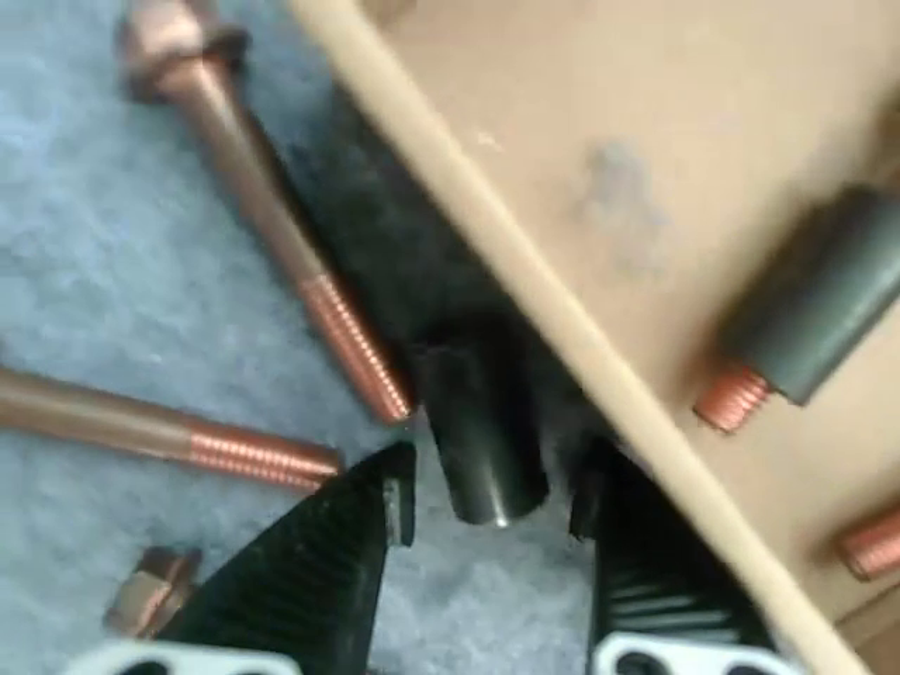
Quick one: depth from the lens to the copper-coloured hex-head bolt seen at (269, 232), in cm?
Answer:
roughly 10.1 cm
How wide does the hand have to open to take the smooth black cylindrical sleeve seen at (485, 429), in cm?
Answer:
roughly 1.8 cm
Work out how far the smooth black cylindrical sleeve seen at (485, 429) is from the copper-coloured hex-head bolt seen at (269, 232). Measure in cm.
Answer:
roughly 4.7 cm
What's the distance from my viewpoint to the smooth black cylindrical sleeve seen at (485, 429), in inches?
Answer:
roughly 4.1 in
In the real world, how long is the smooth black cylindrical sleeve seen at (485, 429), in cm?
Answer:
roughly 3.5 cm
